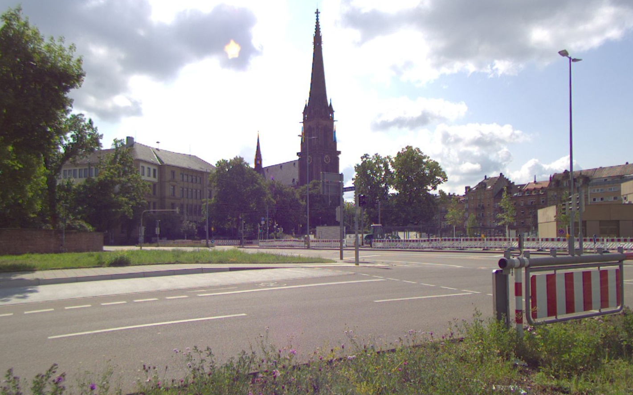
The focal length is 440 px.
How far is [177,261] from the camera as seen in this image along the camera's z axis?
54.5 ft

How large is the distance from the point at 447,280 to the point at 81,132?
57028mm

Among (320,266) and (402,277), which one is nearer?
(402,277)

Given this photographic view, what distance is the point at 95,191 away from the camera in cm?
5496

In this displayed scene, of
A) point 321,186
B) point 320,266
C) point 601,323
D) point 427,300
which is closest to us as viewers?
point 601,323

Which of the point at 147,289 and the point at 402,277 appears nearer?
the point at 147,289

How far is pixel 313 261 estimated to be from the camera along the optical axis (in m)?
18.9

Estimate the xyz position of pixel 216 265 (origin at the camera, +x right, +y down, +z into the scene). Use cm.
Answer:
(-355, 232, 1523)

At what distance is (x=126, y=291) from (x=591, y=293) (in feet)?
30.3

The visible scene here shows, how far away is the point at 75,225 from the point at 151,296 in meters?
41.6

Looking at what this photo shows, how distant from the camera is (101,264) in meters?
15.5

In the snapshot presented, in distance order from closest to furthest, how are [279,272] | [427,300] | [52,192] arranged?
1. [427,300]
2. [279,272]
3. [52,192]

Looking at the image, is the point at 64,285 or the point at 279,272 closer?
the point at 64,285

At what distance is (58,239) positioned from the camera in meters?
40.7

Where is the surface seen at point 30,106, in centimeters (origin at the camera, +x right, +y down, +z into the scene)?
(-1158, -358, 1712)

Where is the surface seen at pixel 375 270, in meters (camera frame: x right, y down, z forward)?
(1.93, 2.33, 14.54)

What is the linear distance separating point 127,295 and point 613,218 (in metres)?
54.6

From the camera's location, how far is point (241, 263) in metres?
15.9

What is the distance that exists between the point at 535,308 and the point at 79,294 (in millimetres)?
9426

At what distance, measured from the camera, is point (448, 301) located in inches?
350

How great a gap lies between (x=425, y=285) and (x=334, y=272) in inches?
143

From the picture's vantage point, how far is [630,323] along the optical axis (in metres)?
5.65

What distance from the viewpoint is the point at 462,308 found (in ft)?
26.3
